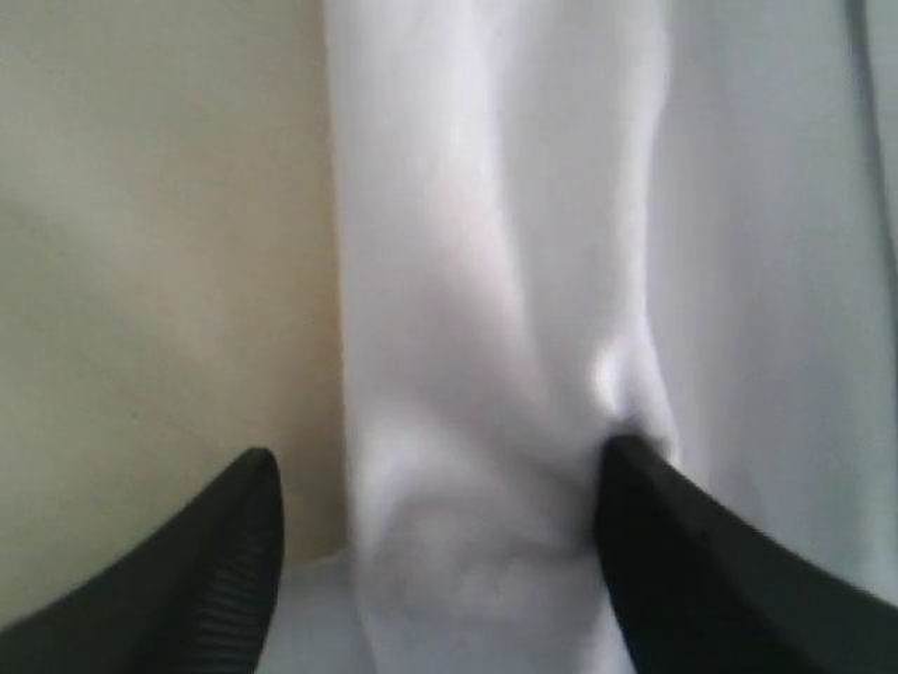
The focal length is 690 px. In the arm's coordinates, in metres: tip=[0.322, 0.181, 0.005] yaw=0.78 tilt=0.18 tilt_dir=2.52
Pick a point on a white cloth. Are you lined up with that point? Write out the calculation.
White cloth: pixel (612, 207)
Going straight down, the gripper lands at: (456, 502)
Error right in the picture ≈ 0.025 m
Error up in the picture ≈ 0.051 m
Picture right, in the arm's axes = (cos(yaw), sin(yaw)) = (cos(0.78), sin(0.78)) = (0.711, 0.703)
Picture up, in the arm's axes = (-sin(yaw), cos(yaw)) = (-0.703, 0.711)
Move = error right · picture right + error up · picture up = 0.025 · (0.711, 0.703) + 0.051 · (-0.703, 0.711) = (-0.018, 0.054) m
New position = tip + move = (0.322, 0.181) + (-0.018, 0.054) = (0.304, 0.235) m
Distance to move = √((-0.018)² + 0.054²) = 0.057 m
Lined up (within 0.02 m)? 0.057 ≥ 0.02, so no
